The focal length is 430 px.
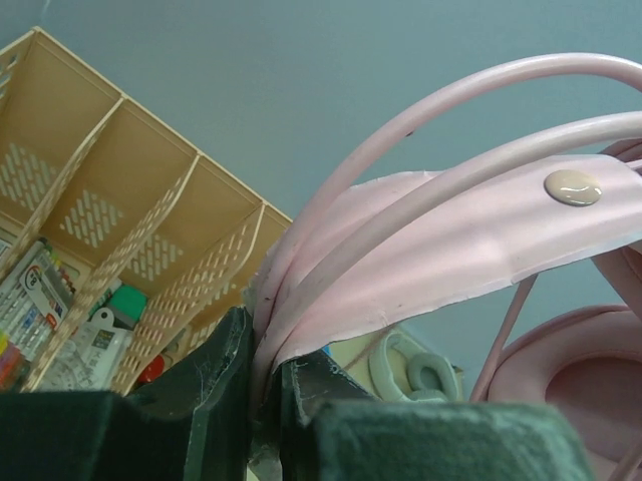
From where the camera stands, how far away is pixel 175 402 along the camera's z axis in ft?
0.225

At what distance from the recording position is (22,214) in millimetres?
478

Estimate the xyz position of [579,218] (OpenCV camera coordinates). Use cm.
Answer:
(5.7, -0.5, 10.0)

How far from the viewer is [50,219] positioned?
0.478 m

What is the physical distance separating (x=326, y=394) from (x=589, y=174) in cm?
8.2

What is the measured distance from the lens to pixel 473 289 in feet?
0.301

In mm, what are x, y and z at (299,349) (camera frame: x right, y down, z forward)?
(-5, 24, 95)

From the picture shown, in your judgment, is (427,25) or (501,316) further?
(501,316)

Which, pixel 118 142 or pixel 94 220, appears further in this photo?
pixel 94 220

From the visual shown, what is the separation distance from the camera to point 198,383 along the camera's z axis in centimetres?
8.0

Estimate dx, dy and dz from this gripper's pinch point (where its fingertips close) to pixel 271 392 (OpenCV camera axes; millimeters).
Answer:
(7, 9, -49)

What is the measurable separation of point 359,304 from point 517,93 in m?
0.689

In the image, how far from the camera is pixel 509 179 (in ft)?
0.350

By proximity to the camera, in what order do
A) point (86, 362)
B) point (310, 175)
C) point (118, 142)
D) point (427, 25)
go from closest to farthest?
point (118, 142) < point (86, 362) < point (427, 25) < point (310, 175)

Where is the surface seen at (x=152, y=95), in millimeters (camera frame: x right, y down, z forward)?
(-293, -252, 730)

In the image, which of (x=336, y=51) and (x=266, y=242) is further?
(x=336, y=51)

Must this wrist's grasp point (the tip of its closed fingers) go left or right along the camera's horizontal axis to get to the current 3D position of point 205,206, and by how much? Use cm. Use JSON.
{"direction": "left", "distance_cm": 10.3}

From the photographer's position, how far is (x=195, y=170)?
1.341 feet

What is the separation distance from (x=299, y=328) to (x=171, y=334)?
362mm

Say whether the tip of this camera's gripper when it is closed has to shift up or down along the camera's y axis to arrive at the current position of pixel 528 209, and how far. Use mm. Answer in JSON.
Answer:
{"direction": "up", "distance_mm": 33}

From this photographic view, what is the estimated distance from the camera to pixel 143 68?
70.0 centimetres

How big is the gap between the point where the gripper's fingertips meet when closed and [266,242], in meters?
0.330

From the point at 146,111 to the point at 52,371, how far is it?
0.993ft

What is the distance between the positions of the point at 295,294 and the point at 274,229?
0.369 meters

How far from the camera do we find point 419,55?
64.6cm

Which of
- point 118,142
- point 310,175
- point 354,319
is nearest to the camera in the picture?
point 354,319

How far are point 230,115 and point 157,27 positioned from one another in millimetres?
173
